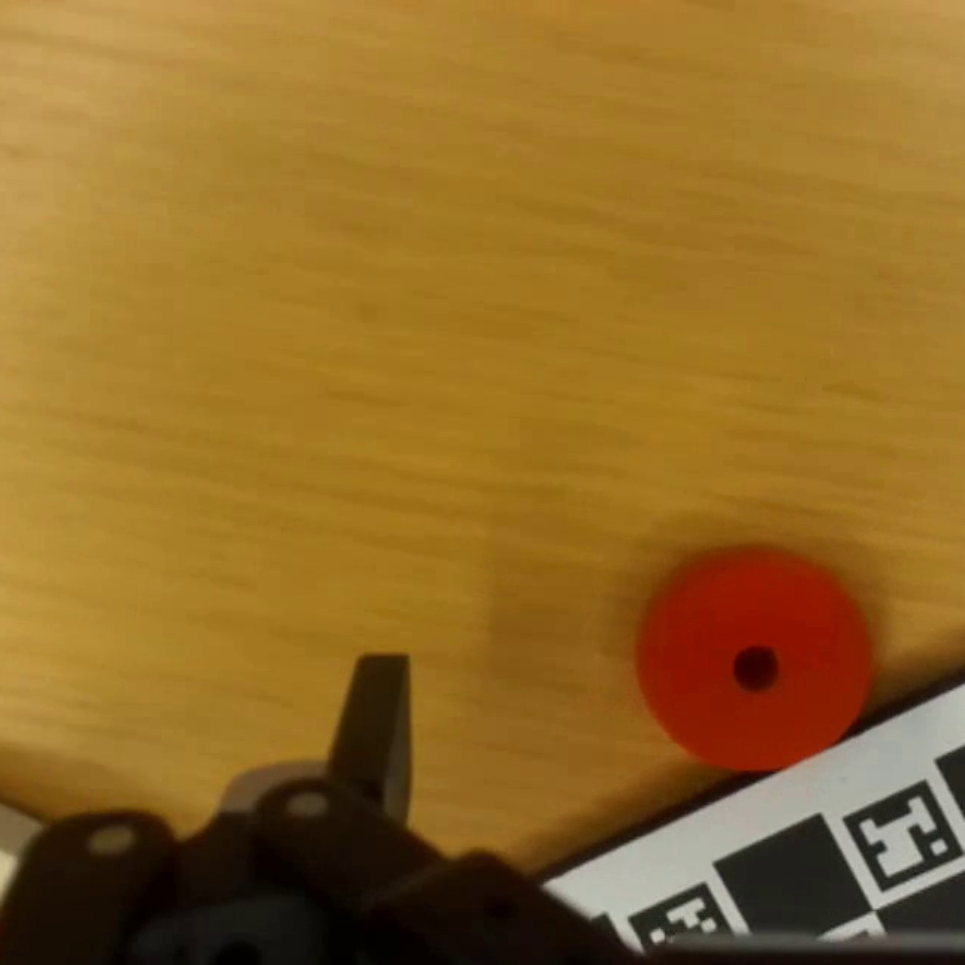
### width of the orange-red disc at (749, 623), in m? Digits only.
0.037

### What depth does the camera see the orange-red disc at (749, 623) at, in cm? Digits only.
17.1

